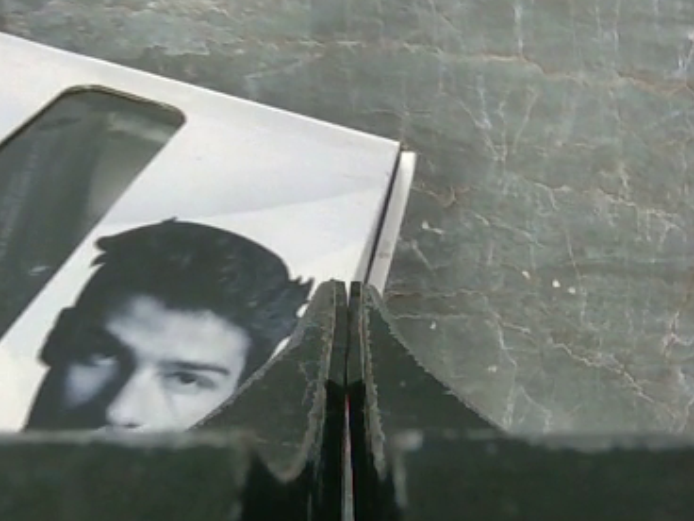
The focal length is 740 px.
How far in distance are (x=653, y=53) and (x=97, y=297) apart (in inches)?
10.39

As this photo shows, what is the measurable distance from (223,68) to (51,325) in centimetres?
18.4

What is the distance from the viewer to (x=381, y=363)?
104 mm

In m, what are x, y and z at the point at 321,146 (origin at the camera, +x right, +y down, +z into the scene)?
(-0.009, -0.040, 0.255)

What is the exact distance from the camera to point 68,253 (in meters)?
0.196

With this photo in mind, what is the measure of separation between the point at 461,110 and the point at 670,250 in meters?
0.109

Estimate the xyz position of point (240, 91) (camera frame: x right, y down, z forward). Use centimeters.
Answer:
(-4.8, -7.6, 32.9)

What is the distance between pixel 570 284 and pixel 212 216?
17.0 centimetres

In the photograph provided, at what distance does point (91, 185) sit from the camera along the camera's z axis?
216 millimetres

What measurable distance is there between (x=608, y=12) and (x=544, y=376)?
16.6 cm

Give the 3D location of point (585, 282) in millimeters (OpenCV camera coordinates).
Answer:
(102, 9, 316)

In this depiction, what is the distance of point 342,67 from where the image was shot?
1.078ft

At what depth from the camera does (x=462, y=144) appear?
0.323m

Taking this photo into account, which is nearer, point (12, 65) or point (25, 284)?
point (25, 284)

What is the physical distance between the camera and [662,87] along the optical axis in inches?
12.69

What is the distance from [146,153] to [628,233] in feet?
0.672

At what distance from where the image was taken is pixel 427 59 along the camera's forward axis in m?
0.328

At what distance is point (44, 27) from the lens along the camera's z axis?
1.101 feet

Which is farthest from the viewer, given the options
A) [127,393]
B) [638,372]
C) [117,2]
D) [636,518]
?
[117,2]

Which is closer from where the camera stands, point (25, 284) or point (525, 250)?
point (25, 284)

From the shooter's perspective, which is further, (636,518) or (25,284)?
(25,284)

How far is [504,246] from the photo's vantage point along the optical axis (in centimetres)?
31.8

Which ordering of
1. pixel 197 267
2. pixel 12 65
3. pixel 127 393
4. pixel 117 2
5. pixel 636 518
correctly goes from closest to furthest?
pixel 636 518 → pixel 127 393 → pixel 197 267 → pixel 12 65 → pixel 117 2
